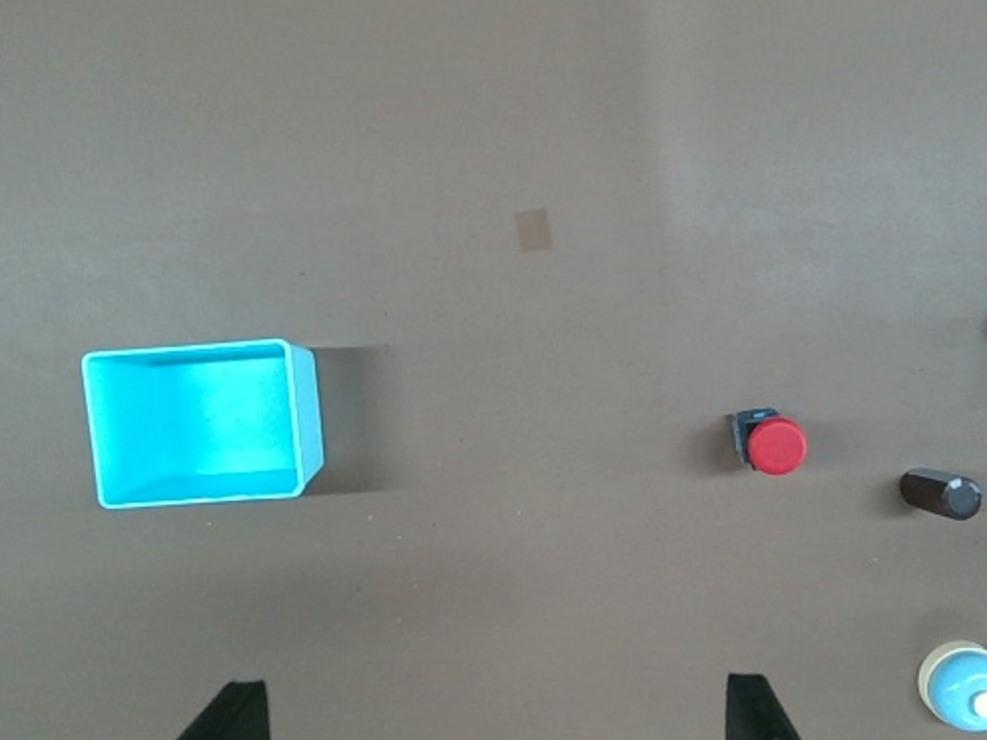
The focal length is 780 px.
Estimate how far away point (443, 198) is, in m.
0.574
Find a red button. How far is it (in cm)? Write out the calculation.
Location: (776, 443)
Edges: (748, 445), (806, 445)
Span in the image = 806 - 748 = 58 px
Physical span ≈ 3.8 cm
Distance = focal length * physical span / span in the image = 780 * 3.8 / 58 = 51.1 cm
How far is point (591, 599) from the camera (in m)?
0.600
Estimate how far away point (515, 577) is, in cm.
60.0
